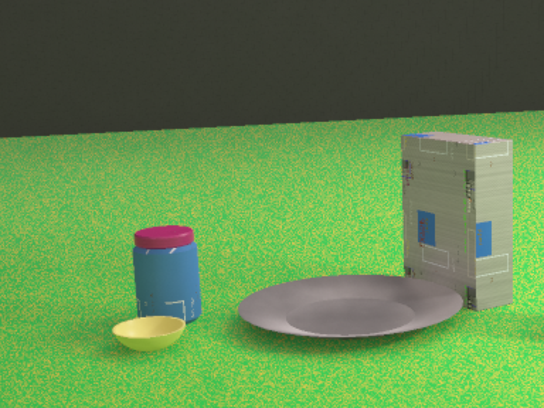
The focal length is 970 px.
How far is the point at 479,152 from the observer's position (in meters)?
1.136

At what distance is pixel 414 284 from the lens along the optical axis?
4.078 ft

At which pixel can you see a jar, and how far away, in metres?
(167, 272), 1.155 metres

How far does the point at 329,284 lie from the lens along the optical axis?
1.274 meters

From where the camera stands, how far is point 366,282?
127.2 centimetres

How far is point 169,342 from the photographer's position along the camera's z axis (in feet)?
3.538

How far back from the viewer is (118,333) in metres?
1.100

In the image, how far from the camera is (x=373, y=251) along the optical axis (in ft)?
4.963

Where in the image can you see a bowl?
(149,329)

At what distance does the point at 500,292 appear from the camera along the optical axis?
1180mm

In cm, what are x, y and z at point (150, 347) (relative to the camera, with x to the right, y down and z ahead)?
(-13.3, 15.8, 107.2)

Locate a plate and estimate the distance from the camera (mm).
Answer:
(350, 306), 1203 mm

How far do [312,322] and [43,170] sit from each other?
167.8 cm

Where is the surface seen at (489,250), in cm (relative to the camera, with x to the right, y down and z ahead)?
(26.2, 5.5, 116.3)

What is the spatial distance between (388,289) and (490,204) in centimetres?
18.1
